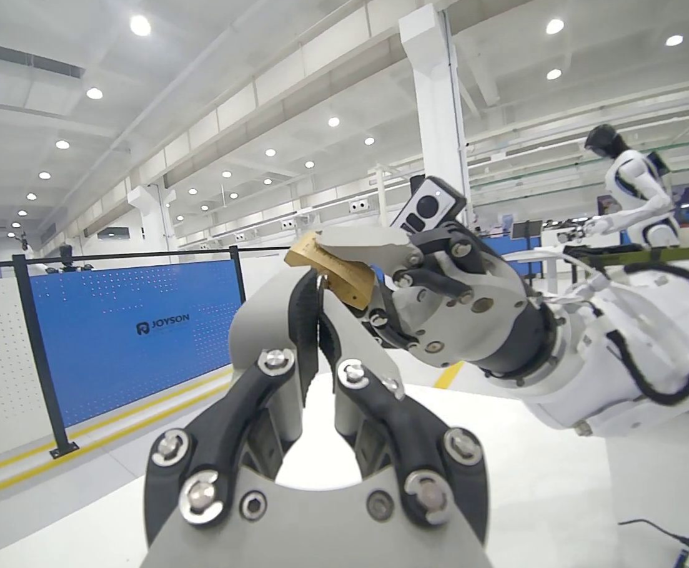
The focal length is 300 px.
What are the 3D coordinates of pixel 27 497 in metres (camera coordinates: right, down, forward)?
(-1.464, 0.986, 1.121)

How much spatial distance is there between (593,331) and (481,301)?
8.3cm

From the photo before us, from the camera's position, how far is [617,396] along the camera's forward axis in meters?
0.19

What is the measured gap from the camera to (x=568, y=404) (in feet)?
0.67

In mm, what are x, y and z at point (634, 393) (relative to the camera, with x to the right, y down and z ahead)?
(191, 72, 191)

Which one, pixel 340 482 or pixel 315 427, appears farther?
pixel 315 427

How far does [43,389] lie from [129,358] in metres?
0.48

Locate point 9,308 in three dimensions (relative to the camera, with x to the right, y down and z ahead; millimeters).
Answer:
(-1800, 126, 1389)

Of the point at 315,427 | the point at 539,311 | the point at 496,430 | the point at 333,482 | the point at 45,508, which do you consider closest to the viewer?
the point at 539,311

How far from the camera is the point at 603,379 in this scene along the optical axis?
0.19 meters

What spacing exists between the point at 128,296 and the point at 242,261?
100.5cm

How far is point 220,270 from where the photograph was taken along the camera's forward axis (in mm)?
2505

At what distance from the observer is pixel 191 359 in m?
2.24

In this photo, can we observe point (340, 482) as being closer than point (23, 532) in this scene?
Yes

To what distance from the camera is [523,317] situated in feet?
0.59

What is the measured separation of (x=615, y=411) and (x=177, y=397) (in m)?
2.52

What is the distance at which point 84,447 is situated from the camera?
1.52 m

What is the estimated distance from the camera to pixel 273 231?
6640 mm

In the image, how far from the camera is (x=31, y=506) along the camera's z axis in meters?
1.07

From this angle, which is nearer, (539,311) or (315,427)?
(539,311)

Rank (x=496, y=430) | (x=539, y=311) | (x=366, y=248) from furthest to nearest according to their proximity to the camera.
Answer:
(x=496, y=430), (x=539, y=311), (x=366, y=248)

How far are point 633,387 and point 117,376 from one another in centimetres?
238.5

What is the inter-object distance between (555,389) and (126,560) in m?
0.47
